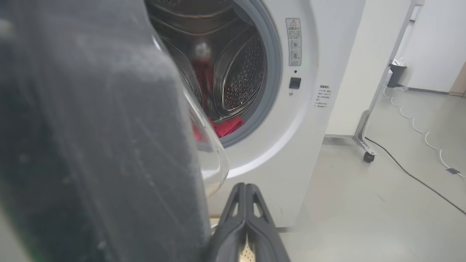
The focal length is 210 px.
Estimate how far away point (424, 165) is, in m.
1.05
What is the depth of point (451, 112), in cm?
187.7
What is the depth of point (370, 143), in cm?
120.0
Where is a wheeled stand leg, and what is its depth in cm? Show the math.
Position in the image: (370, 154)
Edge pixels: (360, 119), (367, 162)
Span in pixels = sqrt((367 - 360)**2 + (162 - 119)**2) = 44 px
Physical span ~ 22.7 cm
Distance from the camera = focal length * physical span / span in pixels = 210 * 22.7 / 44 = 108.3 cm
